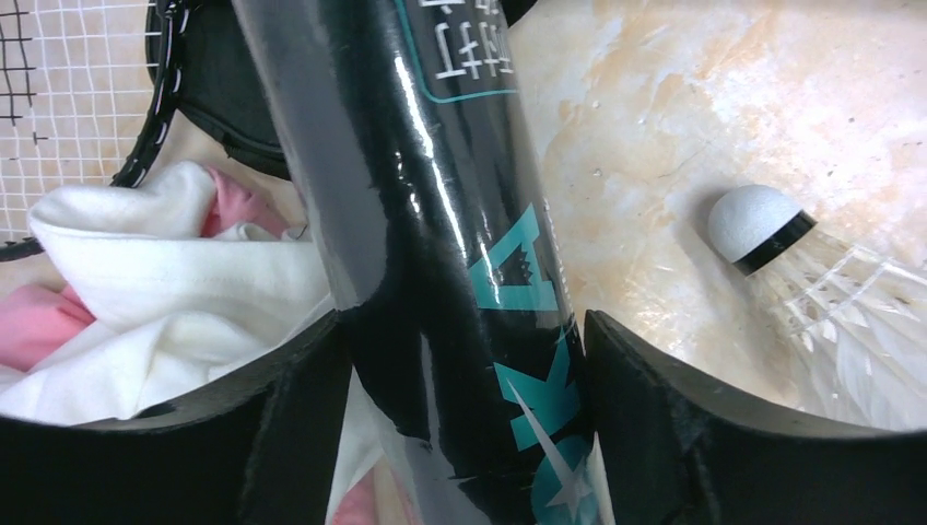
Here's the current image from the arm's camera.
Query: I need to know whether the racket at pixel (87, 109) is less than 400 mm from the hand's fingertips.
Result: yes
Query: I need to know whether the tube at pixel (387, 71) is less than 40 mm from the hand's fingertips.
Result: no
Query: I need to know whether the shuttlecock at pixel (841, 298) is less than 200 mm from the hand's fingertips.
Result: yes
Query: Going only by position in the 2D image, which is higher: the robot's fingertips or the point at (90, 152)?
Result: the point at (90, 152)
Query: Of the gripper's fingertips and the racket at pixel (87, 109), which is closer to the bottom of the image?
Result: the gripper's fingertips
